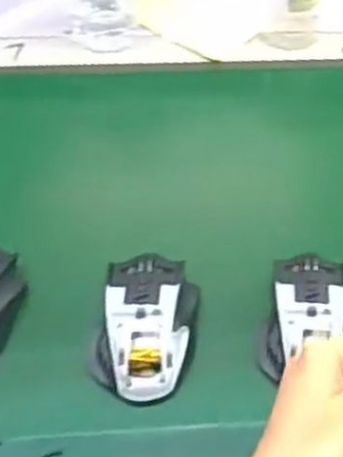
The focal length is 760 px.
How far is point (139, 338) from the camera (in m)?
0.54
